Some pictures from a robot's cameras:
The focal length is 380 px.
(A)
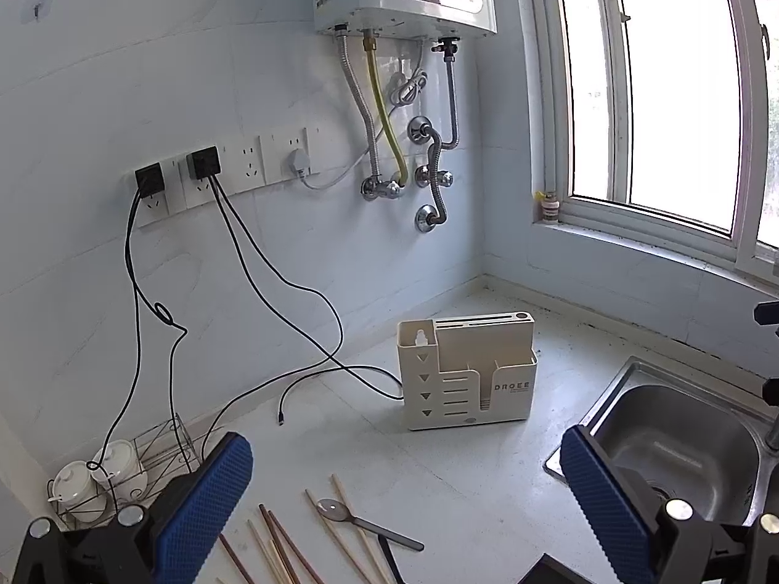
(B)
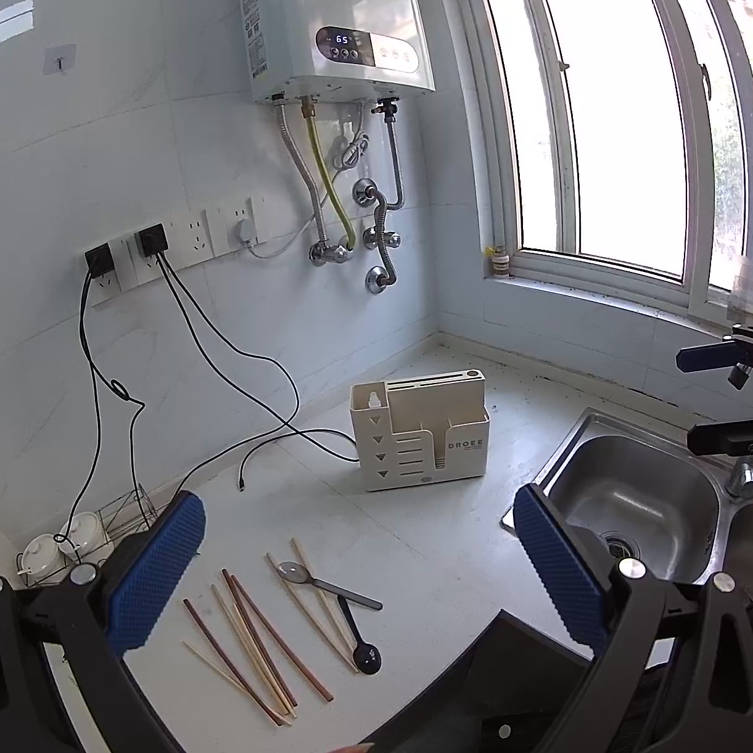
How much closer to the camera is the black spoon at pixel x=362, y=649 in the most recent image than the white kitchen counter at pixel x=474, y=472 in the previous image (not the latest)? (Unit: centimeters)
15.2 centimeters
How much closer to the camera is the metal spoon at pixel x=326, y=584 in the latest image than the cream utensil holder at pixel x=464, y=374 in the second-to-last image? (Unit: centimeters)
8.5 centimeters
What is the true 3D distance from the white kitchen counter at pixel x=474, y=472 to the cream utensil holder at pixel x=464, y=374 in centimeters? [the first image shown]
15.0 centimeters
